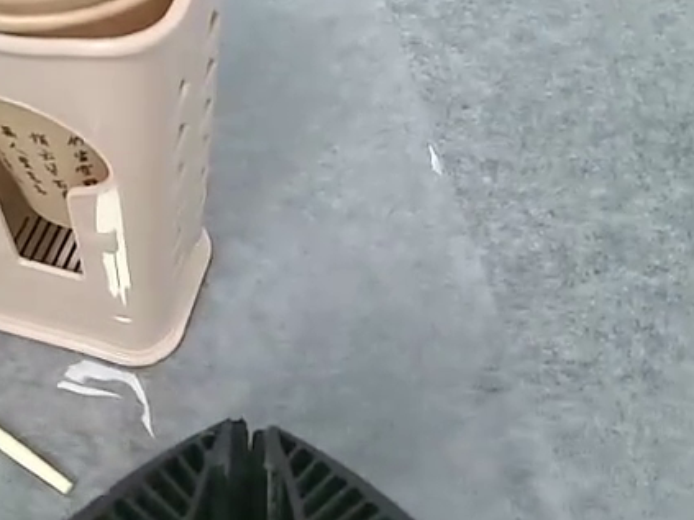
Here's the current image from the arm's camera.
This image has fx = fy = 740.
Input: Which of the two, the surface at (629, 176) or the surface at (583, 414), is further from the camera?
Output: Looks like the surface at (629, 176).
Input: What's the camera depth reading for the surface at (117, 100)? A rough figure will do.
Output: I'd say 6 inches.
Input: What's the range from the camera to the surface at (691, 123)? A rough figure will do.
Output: Depth: 16 inches.
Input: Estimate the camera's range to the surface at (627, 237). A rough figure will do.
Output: The surface at (627, 237) sits about 14 inches away.
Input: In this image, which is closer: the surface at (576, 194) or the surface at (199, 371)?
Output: The surface at (199, 371), by the look of it.
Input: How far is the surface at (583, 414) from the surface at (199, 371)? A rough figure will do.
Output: Just about 6 inches.
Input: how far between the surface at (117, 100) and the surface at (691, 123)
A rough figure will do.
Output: Just about 14 inches.
